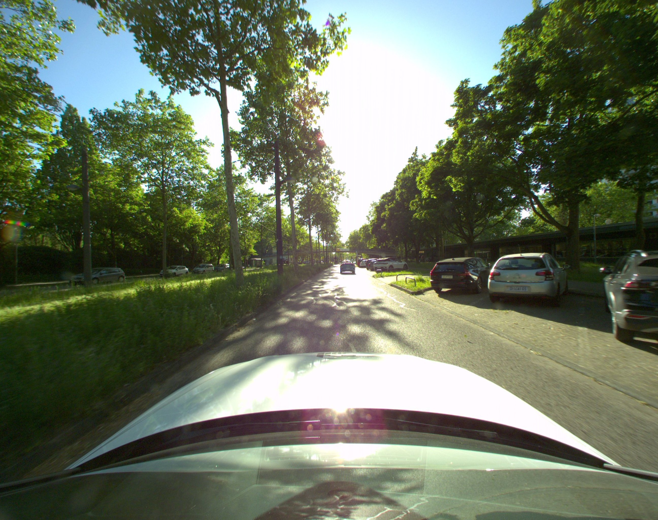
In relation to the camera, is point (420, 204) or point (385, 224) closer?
point (420, 204)

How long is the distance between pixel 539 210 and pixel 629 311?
1454cm

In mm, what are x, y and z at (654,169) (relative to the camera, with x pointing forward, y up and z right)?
(13291, 4728, 17319)

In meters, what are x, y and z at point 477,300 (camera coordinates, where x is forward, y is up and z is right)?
(8.38, -1.40, 4.88)

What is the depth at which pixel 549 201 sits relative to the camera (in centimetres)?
1039

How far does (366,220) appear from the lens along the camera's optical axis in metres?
68.7

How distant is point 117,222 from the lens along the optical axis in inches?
1071

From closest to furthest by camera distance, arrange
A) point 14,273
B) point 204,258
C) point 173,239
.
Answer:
point 14,273 → point 173,239 → point 204,258

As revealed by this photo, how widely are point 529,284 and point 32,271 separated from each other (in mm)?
42447

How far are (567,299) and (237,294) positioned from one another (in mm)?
10080

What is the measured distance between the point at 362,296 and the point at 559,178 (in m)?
7.76

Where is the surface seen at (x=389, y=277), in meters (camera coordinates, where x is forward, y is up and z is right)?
(19.68, -1.46, 4.49)

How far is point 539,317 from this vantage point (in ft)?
19.3

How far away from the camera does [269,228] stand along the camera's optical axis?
51064 millimetres

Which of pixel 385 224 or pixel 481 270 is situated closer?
pixel 481 270

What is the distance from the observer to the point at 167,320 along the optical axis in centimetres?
424

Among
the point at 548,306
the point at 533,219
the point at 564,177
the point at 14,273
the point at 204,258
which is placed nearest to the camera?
the point at 548,306

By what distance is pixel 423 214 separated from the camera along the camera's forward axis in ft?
71.8

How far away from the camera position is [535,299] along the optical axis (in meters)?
7.83

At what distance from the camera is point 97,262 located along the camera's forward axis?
3201 centimetres

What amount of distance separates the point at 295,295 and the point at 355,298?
2.77 meters

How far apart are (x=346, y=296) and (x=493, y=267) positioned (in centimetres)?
536

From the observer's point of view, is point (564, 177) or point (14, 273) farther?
point (14, 273)
